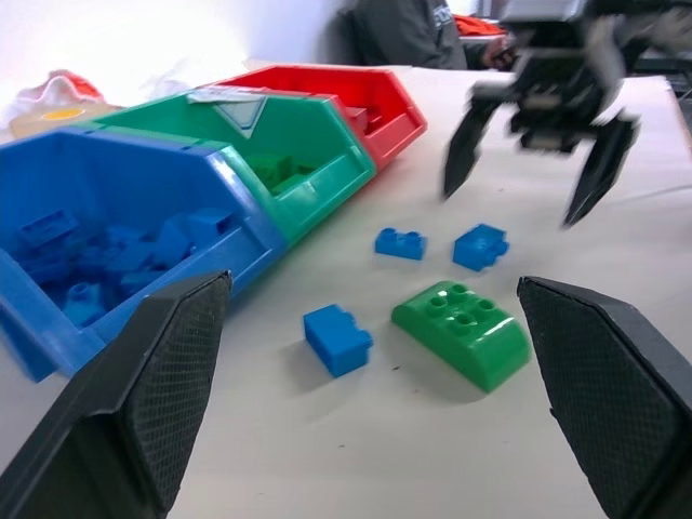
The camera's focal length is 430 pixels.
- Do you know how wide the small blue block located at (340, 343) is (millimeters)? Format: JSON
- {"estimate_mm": 22}
